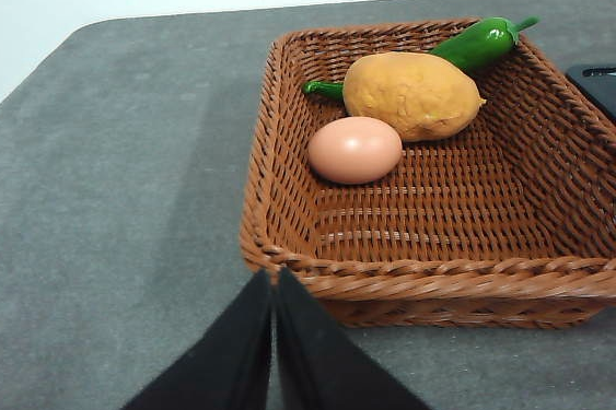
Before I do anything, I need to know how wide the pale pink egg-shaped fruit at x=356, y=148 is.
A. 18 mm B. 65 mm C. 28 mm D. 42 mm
D.
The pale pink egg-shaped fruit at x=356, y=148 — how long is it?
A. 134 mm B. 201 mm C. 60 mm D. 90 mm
C.
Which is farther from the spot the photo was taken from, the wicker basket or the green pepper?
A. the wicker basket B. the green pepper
B.
